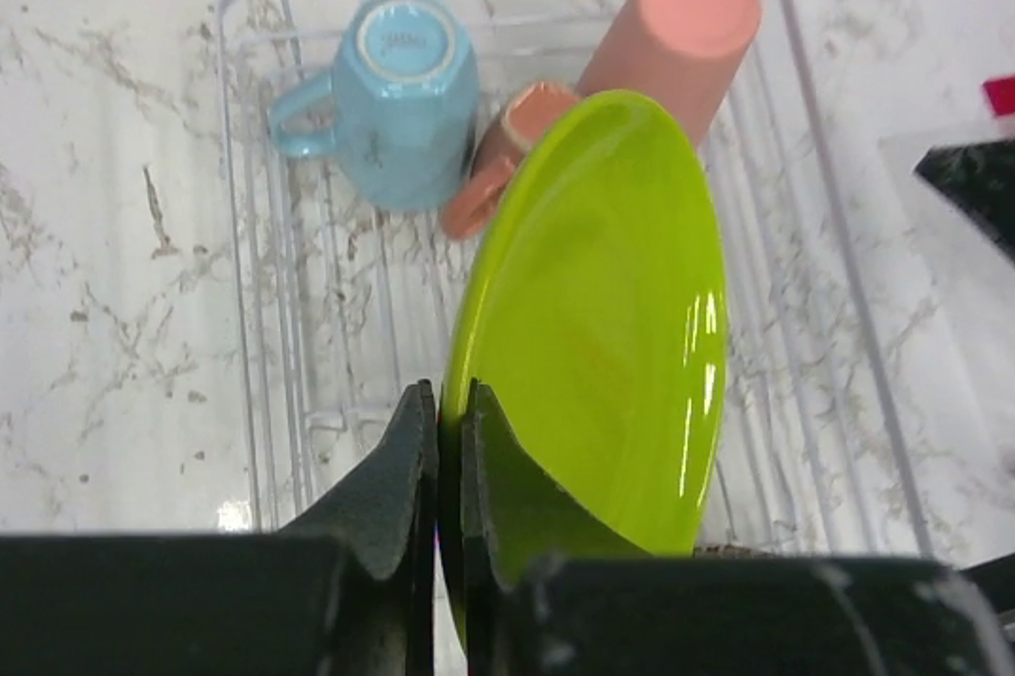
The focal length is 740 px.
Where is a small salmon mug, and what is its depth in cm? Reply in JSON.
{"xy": [542, 101], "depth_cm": 37.4}
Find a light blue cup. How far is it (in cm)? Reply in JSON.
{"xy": [400, 82], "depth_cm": 34.7}
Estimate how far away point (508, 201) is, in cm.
14.1
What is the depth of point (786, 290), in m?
0.484
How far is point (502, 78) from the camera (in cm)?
49.9
